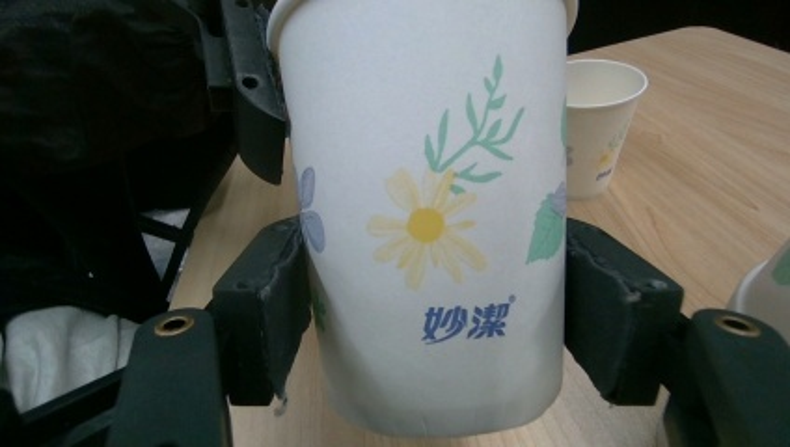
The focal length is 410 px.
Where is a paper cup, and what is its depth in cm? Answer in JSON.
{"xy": [423, 81], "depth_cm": 6.5}
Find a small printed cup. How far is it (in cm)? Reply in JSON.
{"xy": [608, 84], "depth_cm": 28.5}
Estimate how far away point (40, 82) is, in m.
0.245
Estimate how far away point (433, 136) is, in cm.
6.7
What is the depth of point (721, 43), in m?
0.438
